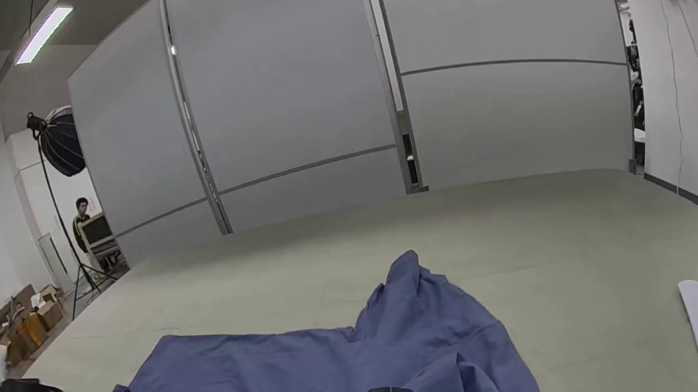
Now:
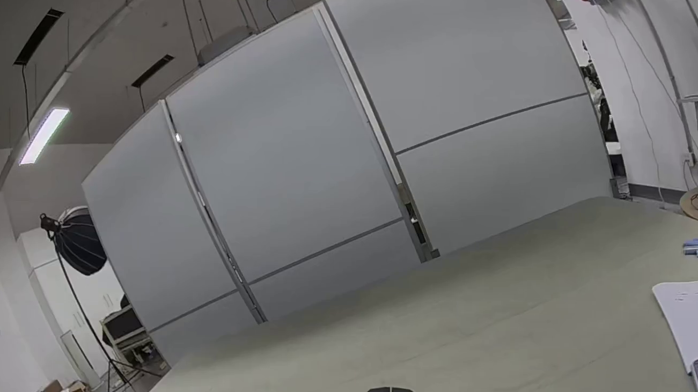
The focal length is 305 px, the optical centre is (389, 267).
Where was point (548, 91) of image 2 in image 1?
[585, 49]
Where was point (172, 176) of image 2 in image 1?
[158, 73]
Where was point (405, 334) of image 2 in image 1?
[361, 270]
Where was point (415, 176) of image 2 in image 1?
[417, 103]
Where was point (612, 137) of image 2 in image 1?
[640, 124]
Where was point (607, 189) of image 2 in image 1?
[626, 166]
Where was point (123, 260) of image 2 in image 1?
[98, 161]
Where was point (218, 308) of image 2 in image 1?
[185, 217]
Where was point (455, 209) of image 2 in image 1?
[456, 148]
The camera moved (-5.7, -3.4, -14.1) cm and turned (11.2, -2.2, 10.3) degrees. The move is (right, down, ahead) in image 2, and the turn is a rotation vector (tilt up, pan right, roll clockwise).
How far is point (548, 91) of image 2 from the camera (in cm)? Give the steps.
Match in image 1: (585, 49)
Lens distortion: too large to triangulate
Depth ~ 129.4 cm
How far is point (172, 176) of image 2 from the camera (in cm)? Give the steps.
Match in image 1: (158, 73)
Lens distortion: too large to triangulate
Depth ~ 140.2 cm
